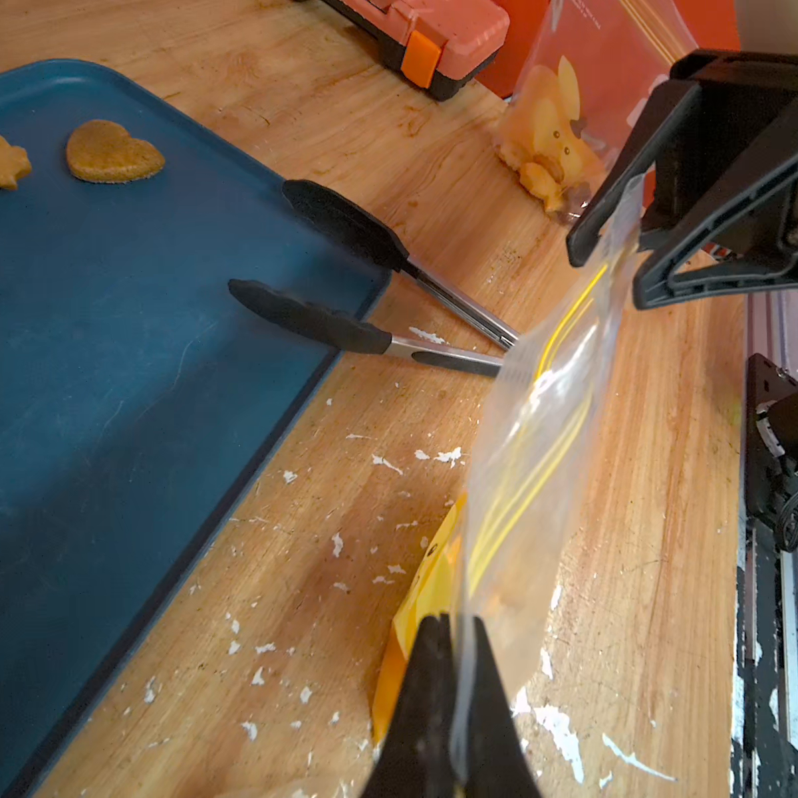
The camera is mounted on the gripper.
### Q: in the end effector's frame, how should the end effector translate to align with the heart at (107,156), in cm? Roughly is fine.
Move 22 cm to the left and 8 cm up.

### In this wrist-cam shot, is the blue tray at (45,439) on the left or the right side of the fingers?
Left, I think.

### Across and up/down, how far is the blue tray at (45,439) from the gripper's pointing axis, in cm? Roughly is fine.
In the tool frame, pointing the fingers straight at the blue tray at (45,439) calls for a shift of 19 cm to the left and 3 cm down.

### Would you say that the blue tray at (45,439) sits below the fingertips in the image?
No.

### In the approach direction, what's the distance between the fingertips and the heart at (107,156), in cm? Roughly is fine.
Estimated 25 cm.

